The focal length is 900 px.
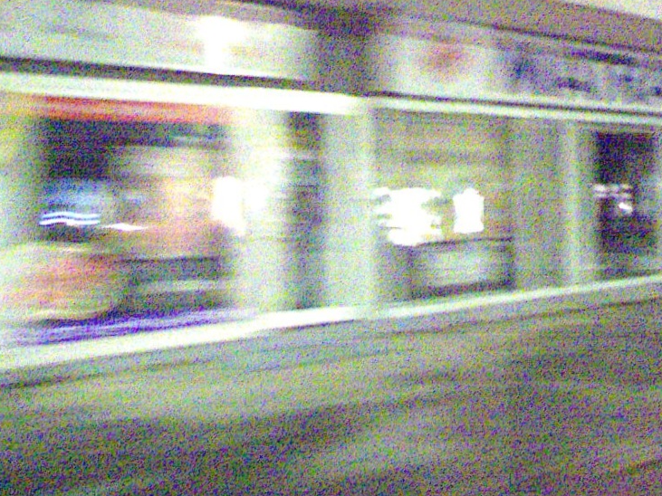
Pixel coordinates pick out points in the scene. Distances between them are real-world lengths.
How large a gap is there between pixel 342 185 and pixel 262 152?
2.93 feet

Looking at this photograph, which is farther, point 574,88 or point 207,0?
point 574,88

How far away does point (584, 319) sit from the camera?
9.52 metres

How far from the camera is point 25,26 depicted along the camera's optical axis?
695cm

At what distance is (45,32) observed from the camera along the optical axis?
701 centimetres

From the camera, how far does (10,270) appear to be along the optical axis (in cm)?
704

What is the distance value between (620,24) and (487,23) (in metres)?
1.53

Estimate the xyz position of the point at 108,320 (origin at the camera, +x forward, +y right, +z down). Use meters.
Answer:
(7.51, -1.73, 0.54)

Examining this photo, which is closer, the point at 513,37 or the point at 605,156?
the point at 513,37

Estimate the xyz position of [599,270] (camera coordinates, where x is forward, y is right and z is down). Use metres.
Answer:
(11.19, 3.43, 0.29)

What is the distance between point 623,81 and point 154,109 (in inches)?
237

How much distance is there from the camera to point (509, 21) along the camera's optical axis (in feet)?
31.3

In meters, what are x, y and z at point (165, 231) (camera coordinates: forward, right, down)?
(7.72, -1.34, -0.15)

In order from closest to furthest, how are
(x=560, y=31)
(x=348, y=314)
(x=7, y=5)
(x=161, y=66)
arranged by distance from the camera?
(x=7, y=5) → (x=161, y=66) → (x=348, y=314) → (x=560, y=31)

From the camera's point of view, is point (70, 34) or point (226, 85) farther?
point (226, 85)

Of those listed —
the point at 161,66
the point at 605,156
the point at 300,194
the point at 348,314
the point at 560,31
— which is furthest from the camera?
the point at 605,156

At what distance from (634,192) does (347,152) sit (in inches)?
448

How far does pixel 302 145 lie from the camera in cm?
839

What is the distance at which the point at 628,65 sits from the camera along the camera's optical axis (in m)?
10.8

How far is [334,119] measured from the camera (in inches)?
349

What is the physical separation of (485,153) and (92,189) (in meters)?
4.31

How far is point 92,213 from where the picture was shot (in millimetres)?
10124

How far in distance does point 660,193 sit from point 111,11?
756 centimetres
